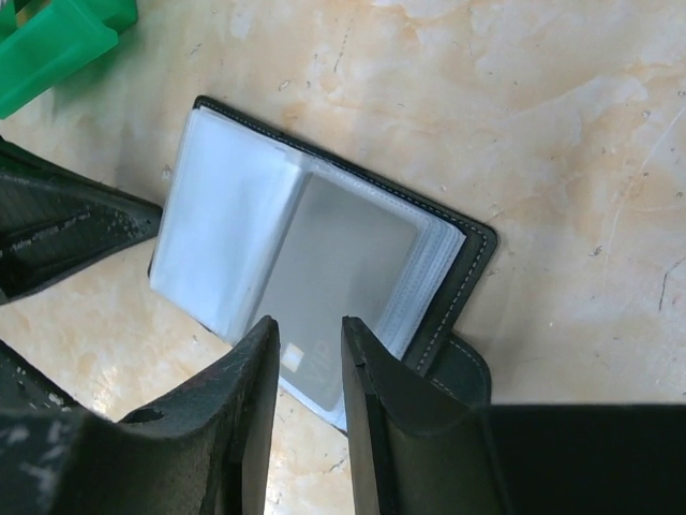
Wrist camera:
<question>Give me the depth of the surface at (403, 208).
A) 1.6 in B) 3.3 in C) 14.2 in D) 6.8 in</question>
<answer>D</answer>
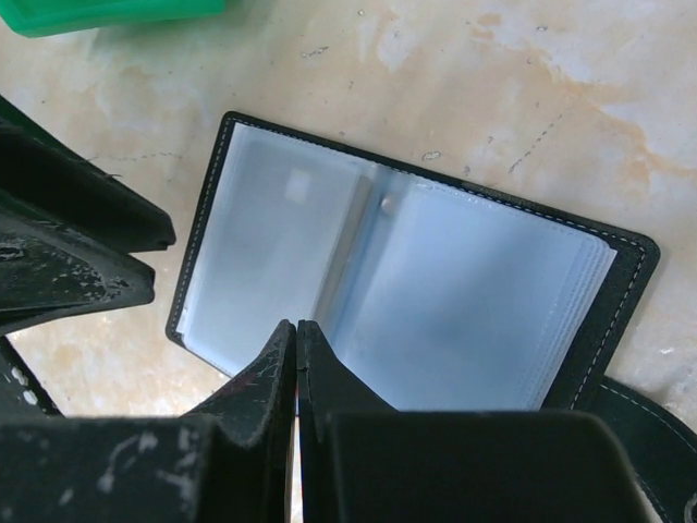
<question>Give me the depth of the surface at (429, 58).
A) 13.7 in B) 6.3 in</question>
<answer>B</answer>
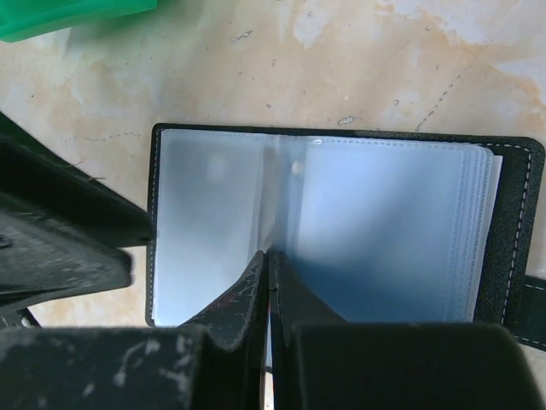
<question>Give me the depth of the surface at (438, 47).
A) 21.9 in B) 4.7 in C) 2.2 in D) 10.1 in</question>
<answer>B</answer>
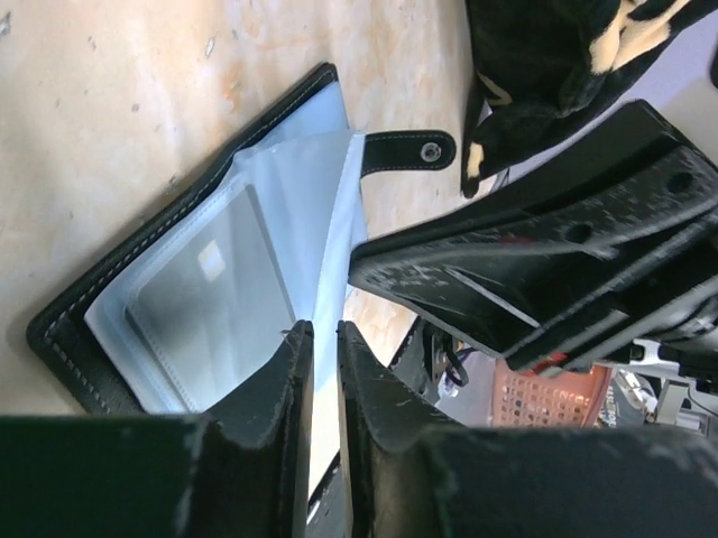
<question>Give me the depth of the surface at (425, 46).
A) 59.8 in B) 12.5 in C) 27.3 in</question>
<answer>B</answer>
